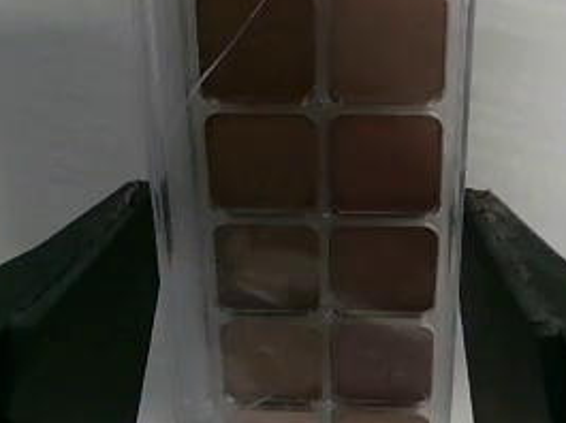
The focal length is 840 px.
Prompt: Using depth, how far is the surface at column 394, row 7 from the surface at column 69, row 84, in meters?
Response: 0.059 meters.

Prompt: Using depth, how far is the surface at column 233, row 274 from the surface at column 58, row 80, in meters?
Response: 0.046 meters.

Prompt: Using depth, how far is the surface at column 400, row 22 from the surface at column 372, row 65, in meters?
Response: 0.008 meters.

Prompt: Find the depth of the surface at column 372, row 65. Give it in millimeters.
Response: 132 millimeters.

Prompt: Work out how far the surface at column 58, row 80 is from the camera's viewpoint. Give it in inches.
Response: 5.8 inches.

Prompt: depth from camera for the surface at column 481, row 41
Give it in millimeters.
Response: 149 millimeters.

